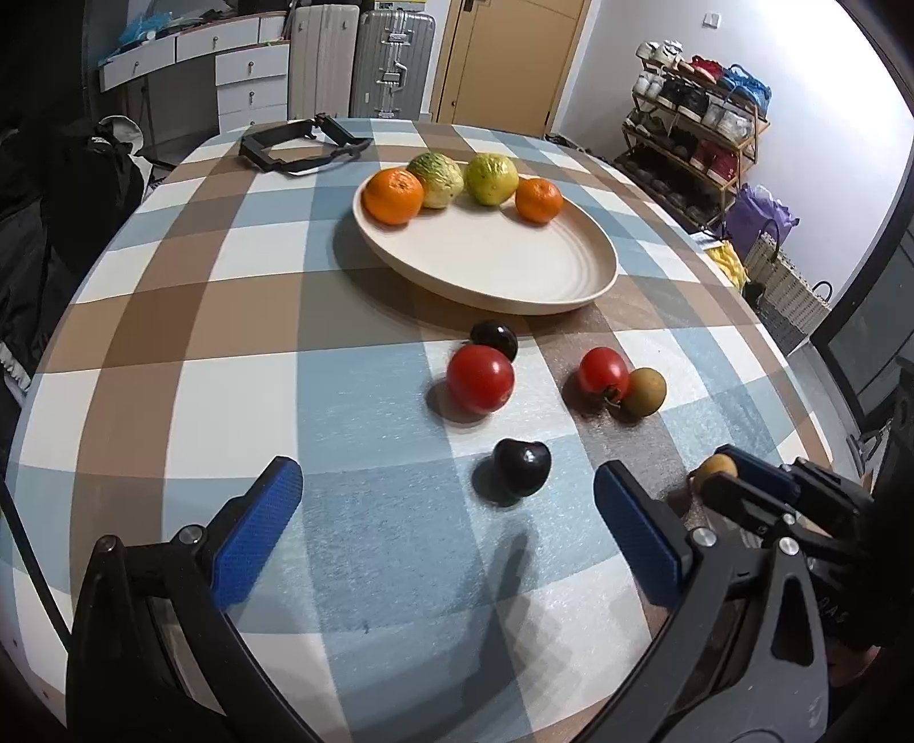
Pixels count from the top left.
[request] A crop window starts centred on the image; to move it farther from the brown fruit at <645, 395>, should it slide left or right?
[reply] Left.
[request] In the camera's view, should the gripper head left or right to get from the red tomato at <480, 372> to the brown fruit at <645, 395>?
[reply] Right.
